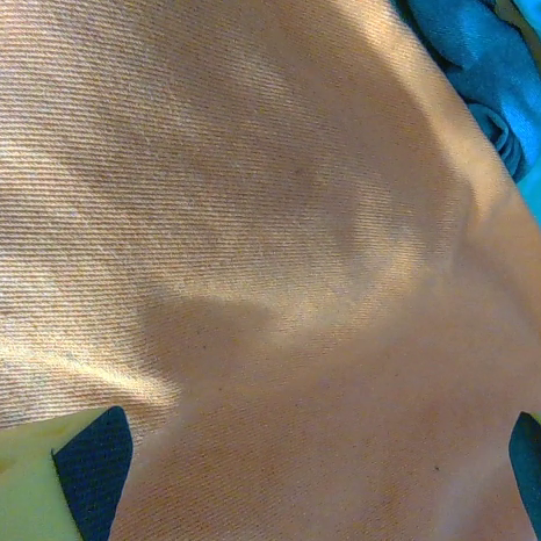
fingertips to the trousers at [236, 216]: 7.0 centimetres
